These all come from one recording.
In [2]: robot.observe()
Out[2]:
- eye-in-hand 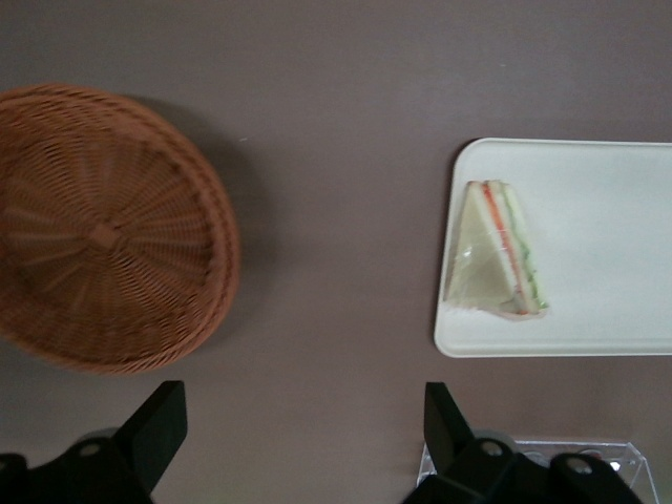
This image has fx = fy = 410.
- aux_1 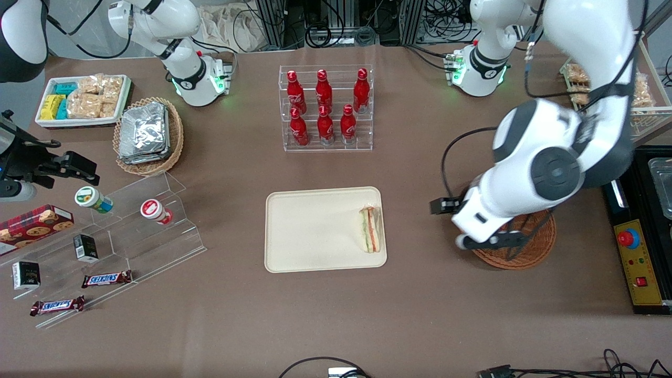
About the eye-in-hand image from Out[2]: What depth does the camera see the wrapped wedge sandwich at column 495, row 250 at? 16.1 inches, roughly.
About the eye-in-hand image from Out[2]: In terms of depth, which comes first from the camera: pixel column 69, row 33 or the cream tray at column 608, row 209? It looks like pixel column 69, row 33 is nearer.
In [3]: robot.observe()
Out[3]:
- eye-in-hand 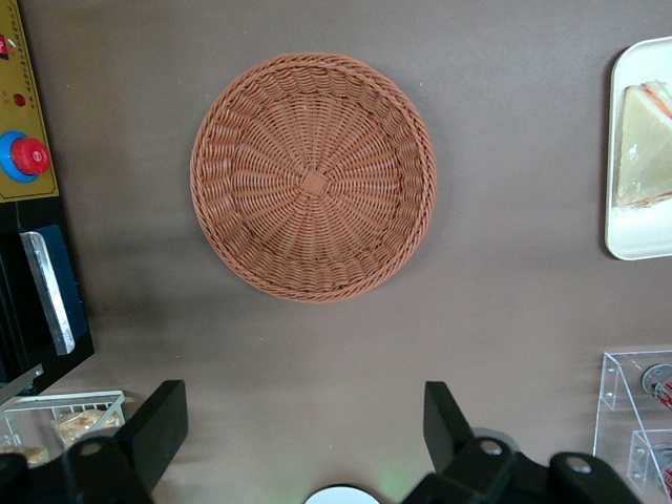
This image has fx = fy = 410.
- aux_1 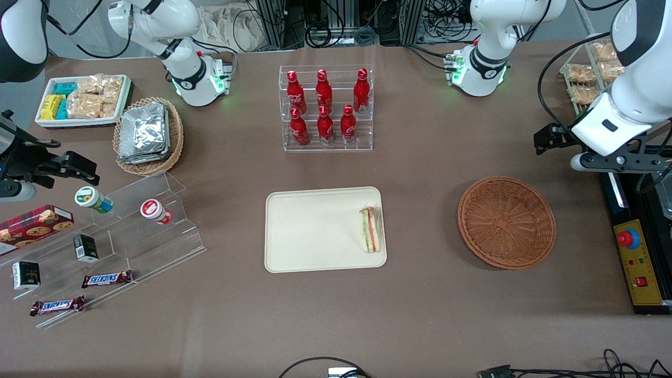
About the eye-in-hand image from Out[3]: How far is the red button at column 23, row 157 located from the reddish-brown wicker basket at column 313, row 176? Roughly 13.1 inches.
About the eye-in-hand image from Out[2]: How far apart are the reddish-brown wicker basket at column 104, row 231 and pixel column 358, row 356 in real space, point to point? Around 12.8 inches.
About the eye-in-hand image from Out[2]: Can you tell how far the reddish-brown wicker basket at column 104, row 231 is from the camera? The reddish-brown wicker basket at column 104, row 231 sits about 16.9 inches away.
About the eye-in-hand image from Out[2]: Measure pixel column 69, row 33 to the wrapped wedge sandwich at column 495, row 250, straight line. Estimated: 18.1 inches.
